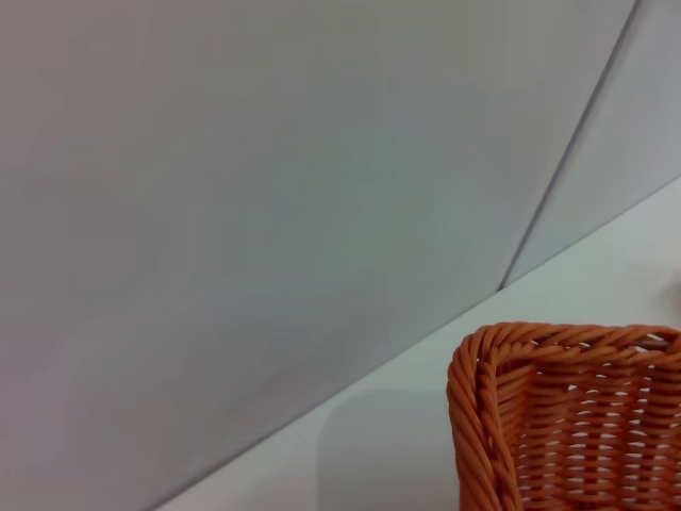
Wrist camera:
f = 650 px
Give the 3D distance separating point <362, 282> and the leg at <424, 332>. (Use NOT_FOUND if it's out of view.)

NOT_FOUND

At what distance from the camera does the basket at <563, 415> appear? (Use NOT_FOUND if it's out of view.)

Looks like 24.3 cm.

Is there a grey wall in this image? (Y/N)

Y

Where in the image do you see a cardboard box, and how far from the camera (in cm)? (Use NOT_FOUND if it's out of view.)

NOT_FOUND

